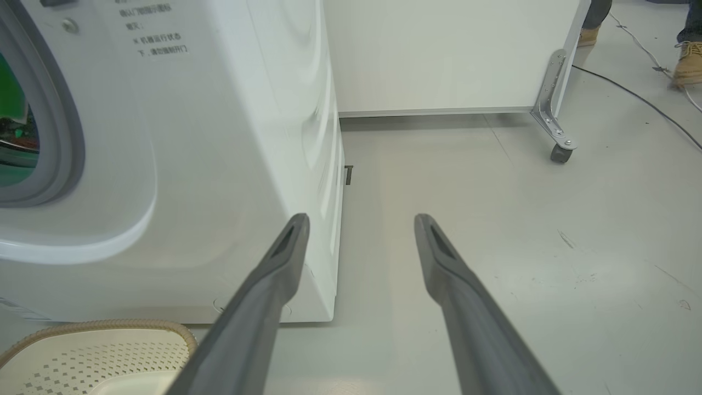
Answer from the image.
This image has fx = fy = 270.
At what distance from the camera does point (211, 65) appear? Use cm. Close to 14.1 centimeters.
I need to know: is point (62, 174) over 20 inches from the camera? No
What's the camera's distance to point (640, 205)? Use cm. I'd estimate 53.7 centimeters.
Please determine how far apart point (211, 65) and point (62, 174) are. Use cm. ~18.9 centimeters
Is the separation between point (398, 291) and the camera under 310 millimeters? No
